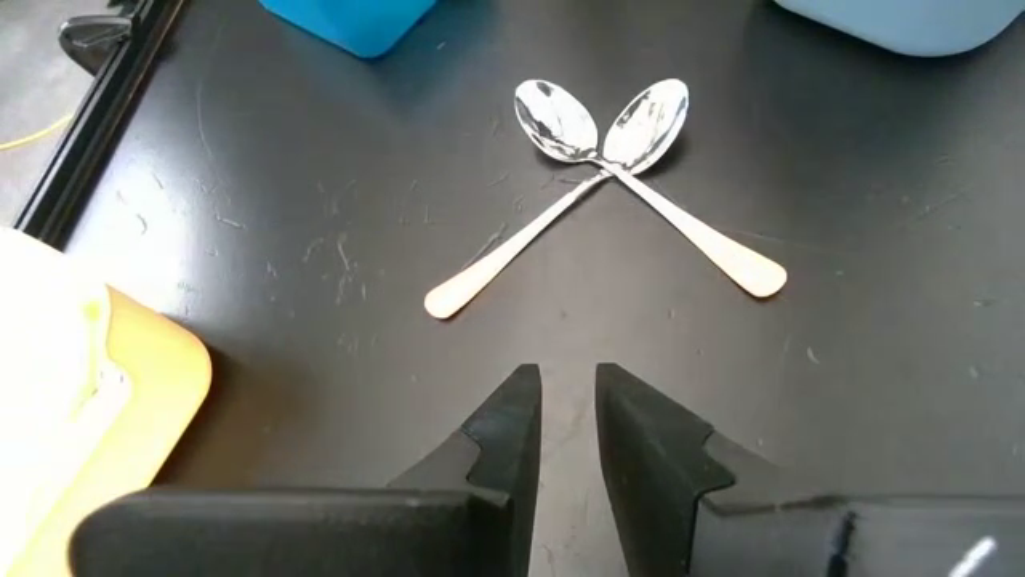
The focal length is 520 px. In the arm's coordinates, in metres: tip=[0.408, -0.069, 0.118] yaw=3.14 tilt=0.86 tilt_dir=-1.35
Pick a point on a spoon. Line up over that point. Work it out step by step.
Spoon: at (553, 114)
Where the gripper would land: (617, 471)
Error right in the image ~ -0.015 m
Error up in the image ~ 0.183 m
Image right, in the arm's axes = (cos(yaw), sin(yaw)) = (cos(3.14), sin(3.14)) = (-1.000, 0.002)
Image up, in the arm's axes = (-sin(yaw), cos(yaw)) = (-0.002, -1.000)
Move = error right * image right + error up * image up = -0.015 * (-1.000, 0.002) + 0.183 * (-0.002, -1.000) = (0.015, -0.183) m
New position = tip + move = (0.408, -0.069) + (0.015, -0.183) = (0.423, -0.252) m
Length of the move = sqrt(0.015**2 + (-0.183)**2) = 0.184 m
Lined up before the move (within 0.02 m)? 0.184 >= 0.02, so no
